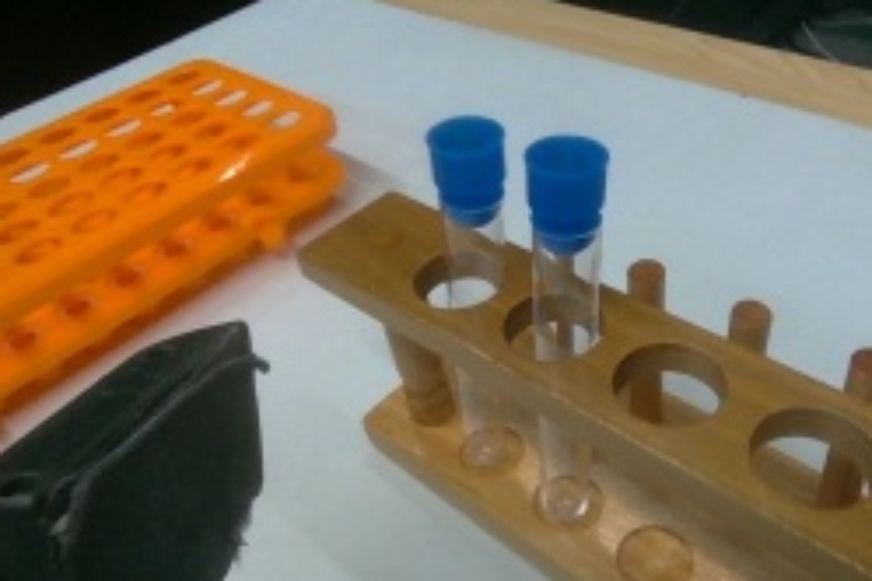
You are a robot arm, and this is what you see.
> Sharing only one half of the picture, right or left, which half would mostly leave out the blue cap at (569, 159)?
left
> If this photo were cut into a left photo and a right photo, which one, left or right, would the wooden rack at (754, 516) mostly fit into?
right
